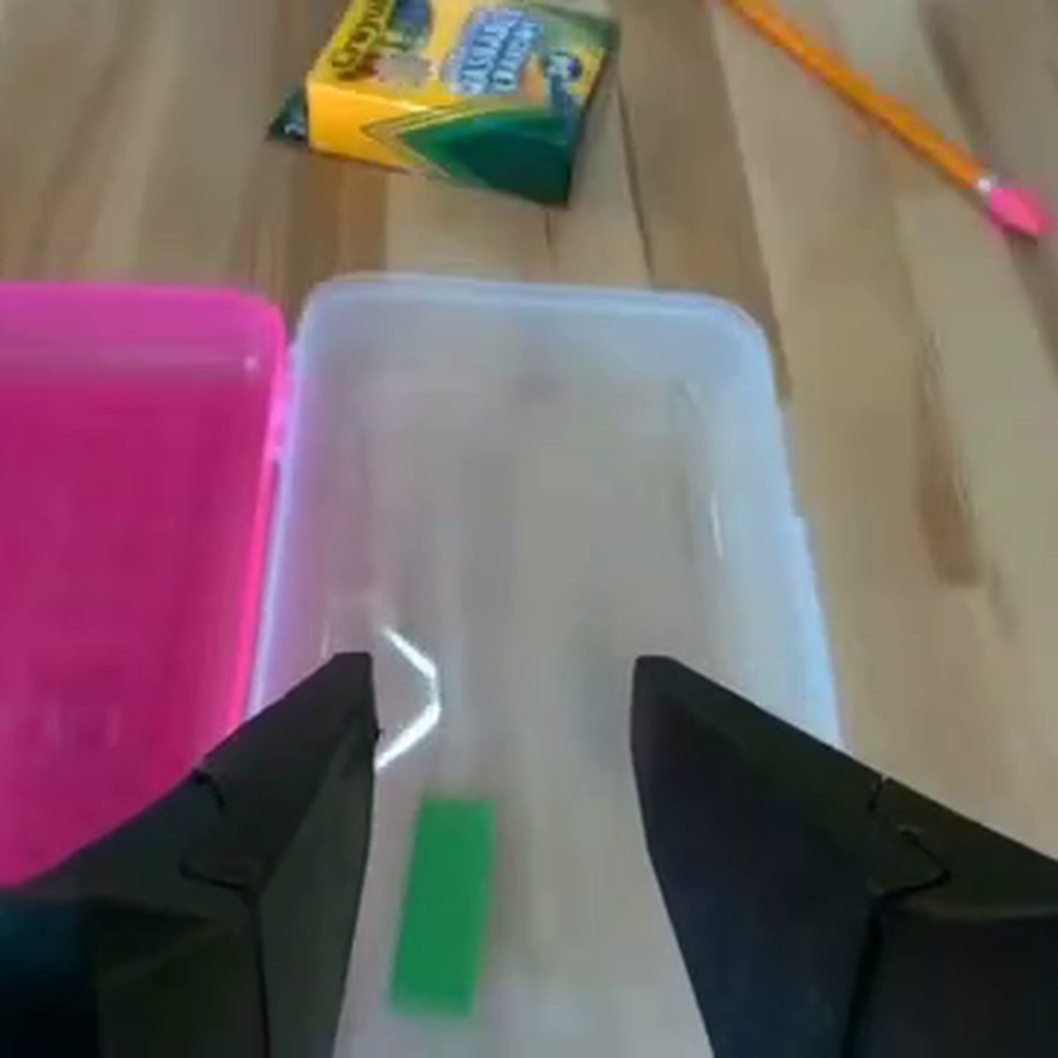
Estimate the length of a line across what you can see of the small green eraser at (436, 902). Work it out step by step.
Actual size ≈ 2.0 cm
Endpoints: (403, 898), (487, 910)
Size in the image = √((487 - 403)² + (910 - 898)²) = 85 px
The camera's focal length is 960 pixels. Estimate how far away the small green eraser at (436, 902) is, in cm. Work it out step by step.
Depth = focal length · actual size / size in the image = 960 · 2.0 / 85 = 22.6 cm
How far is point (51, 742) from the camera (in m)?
0.24
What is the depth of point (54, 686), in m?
0.25
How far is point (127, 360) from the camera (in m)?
0.29
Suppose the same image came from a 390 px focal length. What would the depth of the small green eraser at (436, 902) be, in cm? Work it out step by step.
Depth = focal length · actual size / size in the image = 390 · 2.0 / 85 = 9.2 cm
